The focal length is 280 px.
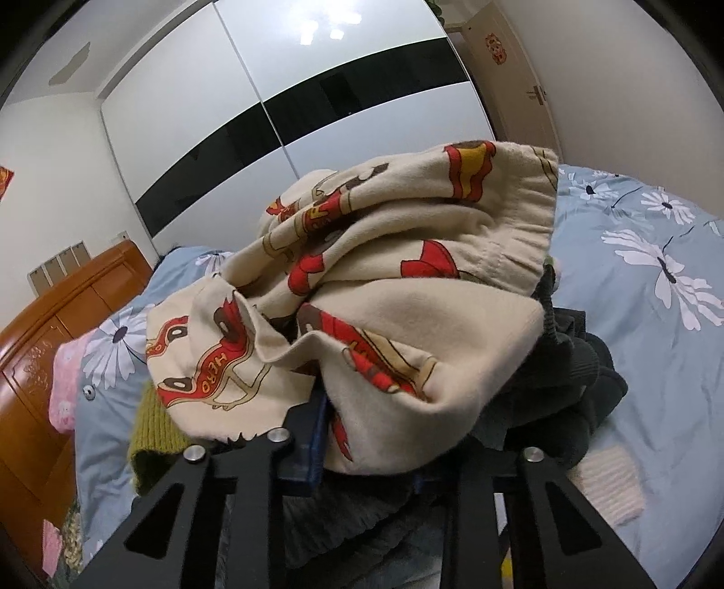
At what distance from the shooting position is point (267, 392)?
0.114 meters

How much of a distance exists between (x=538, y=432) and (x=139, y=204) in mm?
2096

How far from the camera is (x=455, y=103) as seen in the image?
104.4cm

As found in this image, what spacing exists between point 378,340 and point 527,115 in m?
2.990

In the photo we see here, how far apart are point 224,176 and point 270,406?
1.538m

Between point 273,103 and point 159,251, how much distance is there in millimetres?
1172

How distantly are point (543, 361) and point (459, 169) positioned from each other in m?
0.105

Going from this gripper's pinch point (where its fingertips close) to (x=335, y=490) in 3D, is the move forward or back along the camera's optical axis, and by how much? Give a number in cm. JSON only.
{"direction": "back", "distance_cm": 2.5}

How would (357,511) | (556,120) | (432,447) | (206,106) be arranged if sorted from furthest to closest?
(556,120), (206,106), (357,511), (432,447)

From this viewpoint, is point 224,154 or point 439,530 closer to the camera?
point 439,530

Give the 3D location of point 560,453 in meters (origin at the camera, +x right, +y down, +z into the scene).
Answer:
(0.130, 0.093, 0.129)

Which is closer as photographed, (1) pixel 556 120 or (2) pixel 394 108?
(2) pixel 394 108

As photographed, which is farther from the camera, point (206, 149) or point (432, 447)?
point (206, 149)

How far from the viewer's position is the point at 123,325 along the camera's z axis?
43.9cm

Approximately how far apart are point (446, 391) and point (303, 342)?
1.98 inches

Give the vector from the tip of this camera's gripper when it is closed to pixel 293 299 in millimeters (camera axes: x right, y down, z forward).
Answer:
(-31, -42, -7)

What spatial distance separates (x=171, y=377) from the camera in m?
0.149

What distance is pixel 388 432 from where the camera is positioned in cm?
6.8

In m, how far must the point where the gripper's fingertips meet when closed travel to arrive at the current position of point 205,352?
0.096

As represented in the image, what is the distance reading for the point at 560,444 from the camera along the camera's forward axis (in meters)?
0.132

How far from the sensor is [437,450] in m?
0.063

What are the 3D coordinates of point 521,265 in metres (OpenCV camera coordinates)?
(0.064, -0.018, 0.096)

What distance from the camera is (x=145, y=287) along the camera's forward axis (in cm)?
115.8

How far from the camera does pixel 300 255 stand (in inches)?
4.93

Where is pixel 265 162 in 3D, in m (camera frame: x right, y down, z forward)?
(-0.490, -0.761, 1.220)

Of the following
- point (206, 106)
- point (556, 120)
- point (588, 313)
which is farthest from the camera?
point (556, 120)

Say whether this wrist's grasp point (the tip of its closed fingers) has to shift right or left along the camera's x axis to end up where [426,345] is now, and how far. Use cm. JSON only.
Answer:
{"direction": "right", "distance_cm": 1.7}
